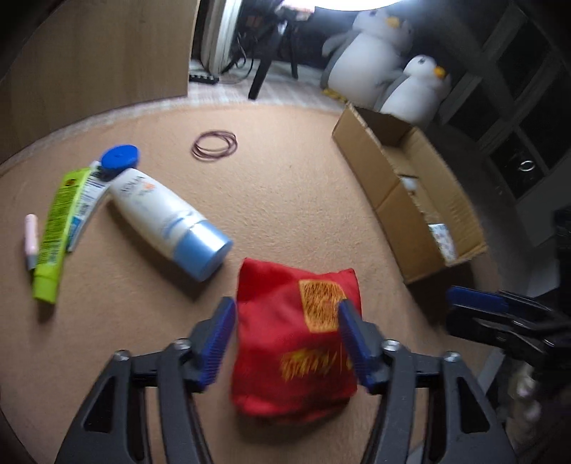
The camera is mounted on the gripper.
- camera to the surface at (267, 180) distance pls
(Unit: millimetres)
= 233
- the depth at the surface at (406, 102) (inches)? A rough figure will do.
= 12
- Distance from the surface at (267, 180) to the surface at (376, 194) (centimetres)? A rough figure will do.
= 14
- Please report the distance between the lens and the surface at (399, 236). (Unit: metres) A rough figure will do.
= 0.23
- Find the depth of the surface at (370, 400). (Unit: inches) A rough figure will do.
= 6
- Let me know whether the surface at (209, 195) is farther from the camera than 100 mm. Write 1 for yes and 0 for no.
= 1
